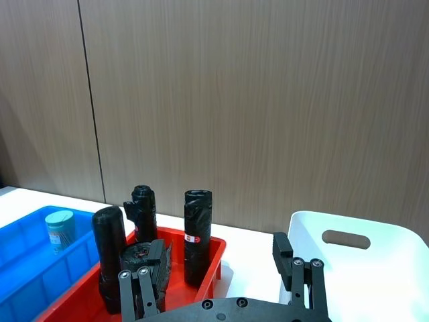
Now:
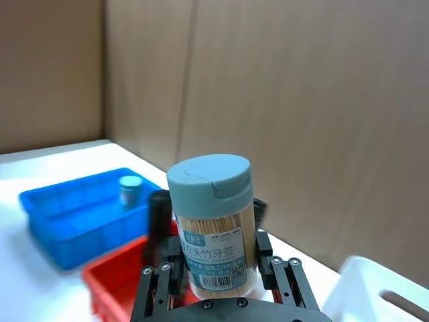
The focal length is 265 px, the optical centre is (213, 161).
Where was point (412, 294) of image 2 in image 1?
[343, 225]
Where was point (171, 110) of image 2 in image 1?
[84, 133]
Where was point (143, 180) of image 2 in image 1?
[74, 212]
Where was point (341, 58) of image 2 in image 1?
[236, 49]
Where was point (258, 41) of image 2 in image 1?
[158, 47]
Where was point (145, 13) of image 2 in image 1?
[25, 36]
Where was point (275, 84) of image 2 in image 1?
[185, 84]
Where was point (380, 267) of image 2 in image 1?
[316, 214]
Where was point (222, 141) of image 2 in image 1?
[148, 150]
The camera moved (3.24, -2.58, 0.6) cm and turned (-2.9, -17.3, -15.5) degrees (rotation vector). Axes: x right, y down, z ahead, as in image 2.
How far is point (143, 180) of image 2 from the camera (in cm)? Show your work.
In image 1: (74, 212)
Lens distortion: small
Corrected for the turn = (74, 212) rotated by (2.9, 17.3, 15.5) degrees = (158, 169)
Parallax in x = 158 - 143 = 15 px
Pixels from centre = 158 - 213 = -55 px
Depth = (focal length · move right - pixels from centre · move ahead) / parallax = (265 · 3.24 - (-55) · 0.6) / 15 = (858.6 - (-33)) / 15 = 891.6 / 15 = 59.4 cm
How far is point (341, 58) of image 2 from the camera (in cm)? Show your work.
In image 1: (236, 49)
Lens distortion: small
Corrected for the turn = (236, 49) rotated by (2.9, 17.3, 15.5) degrees = (358, 44)
Parallax in x = 358 - 341 = 17 px
Pixels from centre = 358 - 213 = 145 px
Depth = (focal length · move right - pixels from centre · move ahead) / parallax = (265 · 3.24 - 145 · 0.6) / 17 = (858.6 - 87) / 17 = 771.6 / 17 = 45.4 cm
